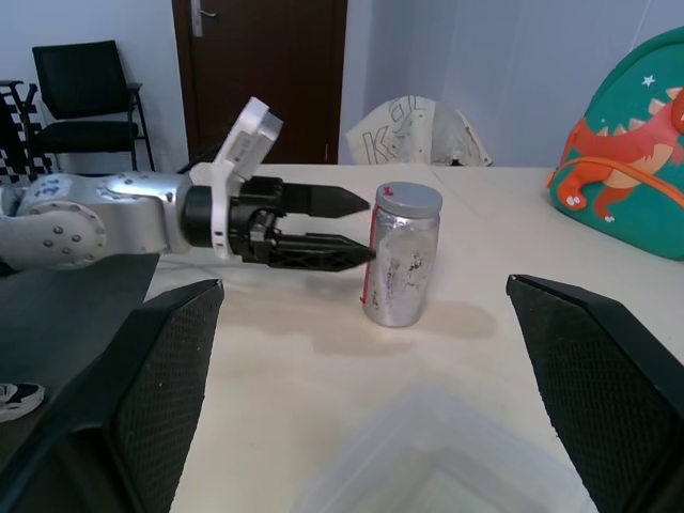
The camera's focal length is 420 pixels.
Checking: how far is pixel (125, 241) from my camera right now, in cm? It's roughly 31.1cm from the lens.
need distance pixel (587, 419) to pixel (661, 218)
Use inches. roughly 22.1in
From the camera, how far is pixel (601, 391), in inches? Depth: 2.7in.
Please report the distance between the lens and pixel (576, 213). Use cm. 59.4cm from the camera.
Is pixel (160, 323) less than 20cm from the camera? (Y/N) Y.
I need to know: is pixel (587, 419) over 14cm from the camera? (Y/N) N.
